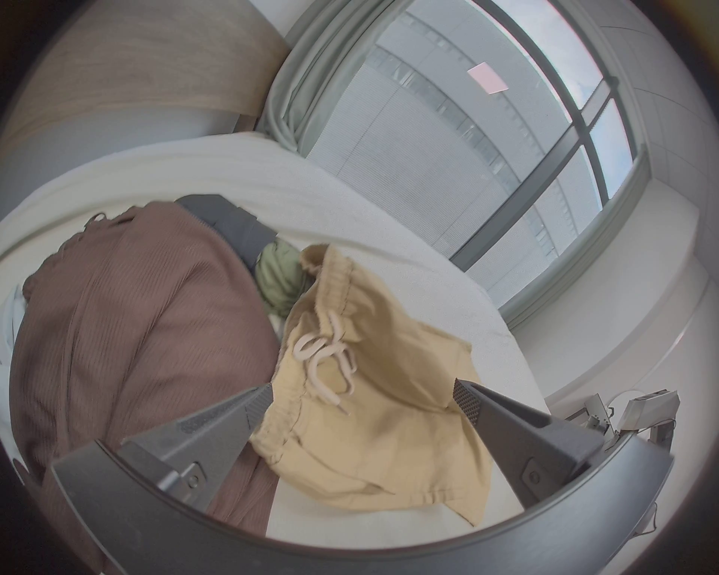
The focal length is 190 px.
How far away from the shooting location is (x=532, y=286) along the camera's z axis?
4.539 feet

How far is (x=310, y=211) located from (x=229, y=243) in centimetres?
31.3

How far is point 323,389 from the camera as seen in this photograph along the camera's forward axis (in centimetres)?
17.3

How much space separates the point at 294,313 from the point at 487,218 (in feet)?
5.179

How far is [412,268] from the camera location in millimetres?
638

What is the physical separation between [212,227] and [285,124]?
3.001 ft

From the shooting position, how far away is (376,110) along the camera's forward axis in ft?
2.686

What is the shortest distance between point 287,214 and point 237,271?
0.833 feet

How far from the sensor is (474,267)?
54.32 inches

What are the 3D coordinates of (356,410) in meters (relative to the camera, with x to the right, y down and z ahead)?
(-0.003, 0.136, 0.196)

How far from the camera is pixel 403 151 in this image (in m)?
0.972

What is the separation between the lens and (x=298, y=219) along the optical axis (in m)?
0.402

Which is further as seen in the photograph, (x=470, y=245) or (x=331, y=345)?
(x=470, y=245)

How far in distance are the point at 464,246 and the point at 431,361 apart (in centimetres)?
148.0

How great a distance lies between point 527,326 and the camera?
5.258 feet

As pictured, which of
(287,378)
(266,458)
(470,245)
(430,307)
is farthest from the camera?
(470,245)

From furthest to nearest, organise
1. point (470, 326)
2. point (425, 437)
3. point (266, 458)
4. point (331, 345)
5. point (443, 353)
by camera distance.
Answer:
point (470, 326), point (443, 353), point (425, 437), point (331, 345), point (266, 458)

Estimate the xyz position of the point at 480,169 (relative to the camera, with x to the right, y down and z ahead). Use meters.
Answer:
(0.796, -0.782, 1.026)

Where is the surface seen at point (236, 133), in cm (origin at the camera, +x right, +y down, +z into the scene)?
(-51.1, -64.3, 59.2)

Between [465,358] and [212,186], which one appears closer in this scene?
[212,186]

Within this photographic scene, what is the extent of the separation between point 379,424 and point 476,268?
60.17 inches

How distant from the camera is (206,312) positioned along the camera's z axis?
0.136 meters

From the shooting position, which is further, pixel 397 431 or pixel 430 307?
pixel 430 307
